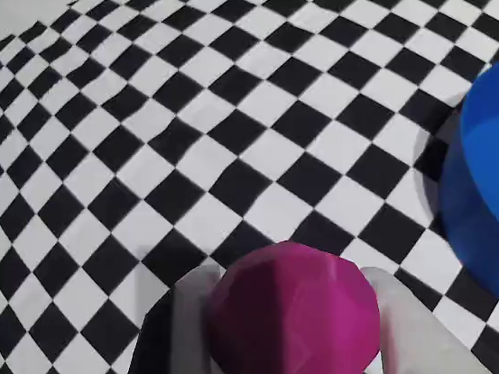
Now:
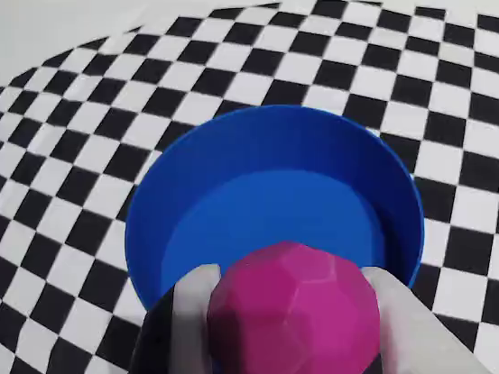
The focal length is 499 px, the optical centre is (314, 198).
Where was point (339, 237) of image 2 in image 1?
out of view
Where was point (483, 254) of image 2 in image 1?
out of view
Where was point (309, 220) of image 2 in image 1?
out of view
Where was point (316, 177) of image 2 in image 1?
out of view
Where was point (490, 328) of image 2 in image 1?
out of view
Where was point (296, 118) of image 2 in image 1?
out of view
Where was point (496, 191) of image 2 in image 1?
out of view
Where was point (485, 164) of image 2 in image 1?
out of view
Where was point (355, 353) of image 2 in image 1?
on the gripper
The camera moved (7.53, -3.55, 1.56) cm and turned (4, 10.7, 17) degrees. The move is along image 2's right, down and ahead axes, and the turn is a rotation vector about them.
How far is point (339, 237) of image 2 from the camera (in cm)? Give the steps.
Match in image 1: out of view, so can't triangulate
Estimated depth: about 20.0 cm
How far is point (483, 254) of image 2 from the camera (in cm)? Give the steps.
Match in image 1: out of view, so can't triangulate
Estimated depth: about 19.3 cm
